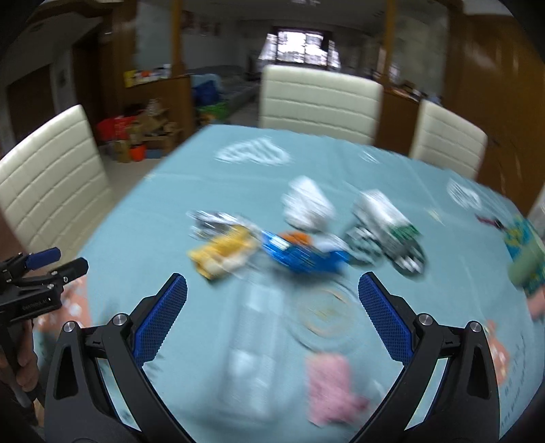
the spot at pixel (440, 232) camera range: 30 cm.
depth at the spot at pixel (354, 174): 42 cm.
the spot at pixel (163, 87) distance from lens: 171 cm.
the spot at pixel (198, 113) range from camera: 229 cm.
viewer distance to the spot at pixel (273, 349): 17 cm.
sensor-to-spot at pixel (228, 281) distance: 23 cm.
est. distance the spot at pixel (228, 281) to the spot at pixel (354, 174): 34 cm.
d(the spot at pixel (163, 87), the spot at pixel (440, 232)): 251 cm.
